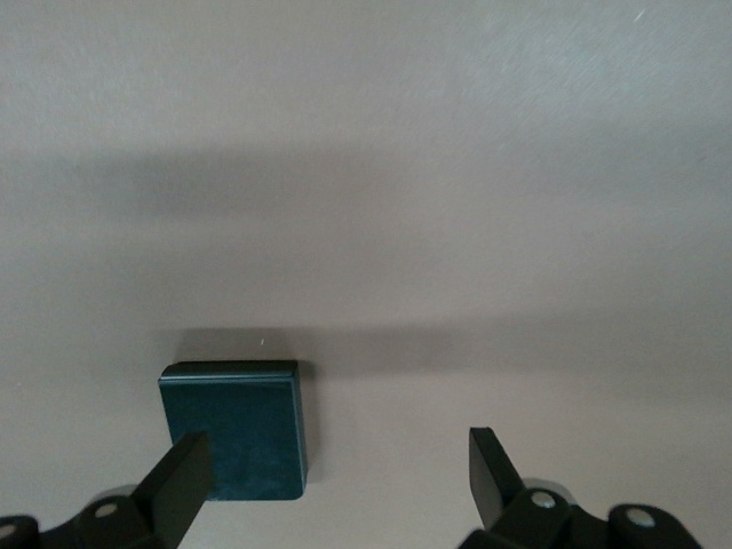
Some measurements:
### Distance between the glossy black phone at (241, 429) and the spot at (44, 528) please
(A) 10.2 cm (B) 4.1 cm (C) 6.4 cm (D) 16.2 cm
(D)

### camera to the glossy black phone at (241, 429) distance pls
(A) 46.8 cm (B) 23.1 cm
(B)

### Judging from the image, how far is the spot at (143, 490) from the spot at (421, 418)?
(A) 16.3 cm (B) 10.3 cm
(A)

